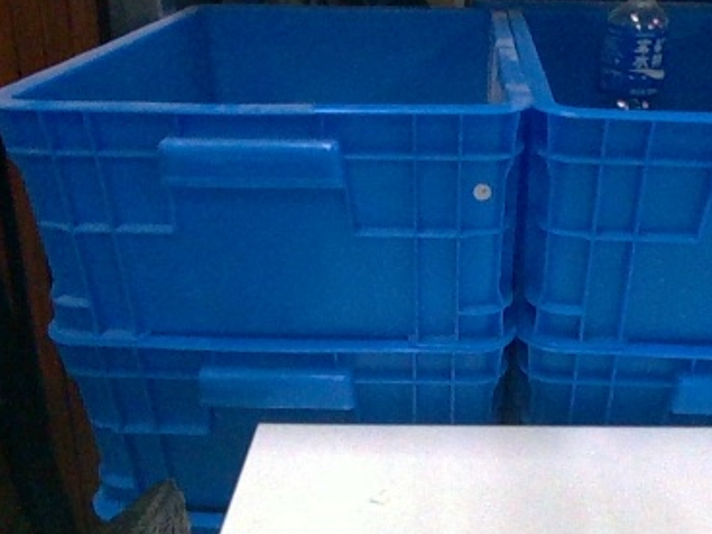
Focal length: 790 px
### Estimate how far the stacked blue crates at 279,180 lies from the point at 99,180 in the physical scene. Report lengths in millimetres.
109mm

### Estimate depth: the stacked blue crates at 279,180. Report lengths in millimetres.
454mm

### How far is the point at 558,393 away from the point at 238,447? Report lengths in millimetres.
228mm

